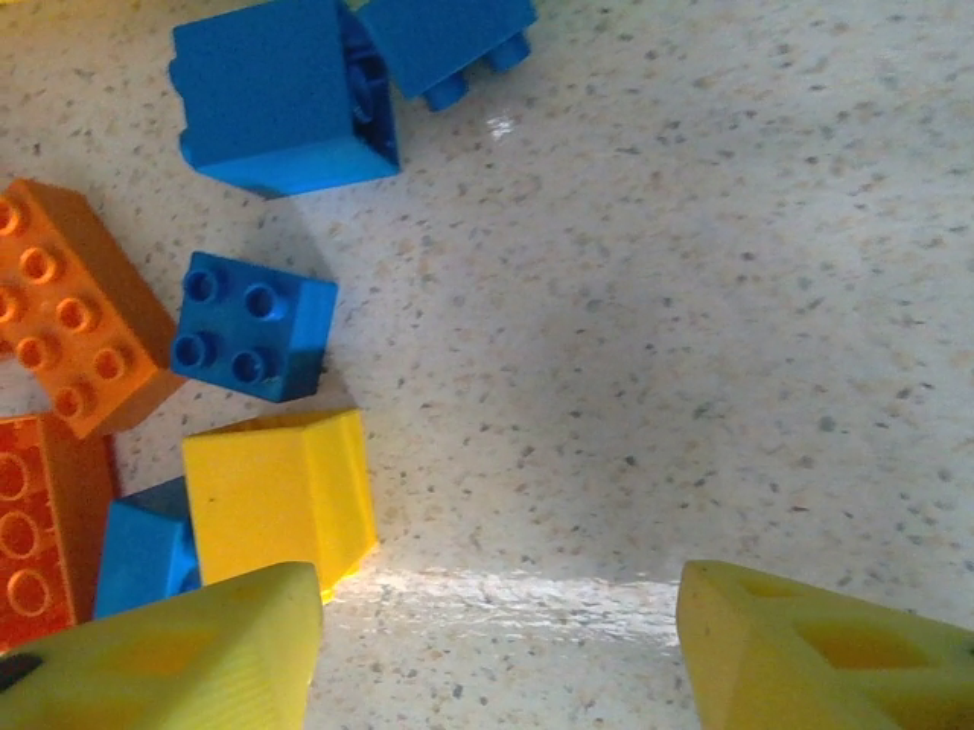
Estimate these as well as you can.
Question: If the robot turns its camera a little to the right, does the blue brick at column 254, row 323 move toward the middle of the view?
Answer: No

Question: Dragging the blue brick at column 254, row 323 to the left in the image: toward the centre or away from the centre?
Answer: Away from the centre

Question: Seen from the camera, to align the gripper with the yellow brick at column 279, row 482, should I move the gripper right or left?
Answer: Left

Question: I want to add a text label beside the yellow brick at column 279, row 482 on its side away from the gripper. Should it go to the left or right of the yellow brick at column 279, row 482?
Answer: Left

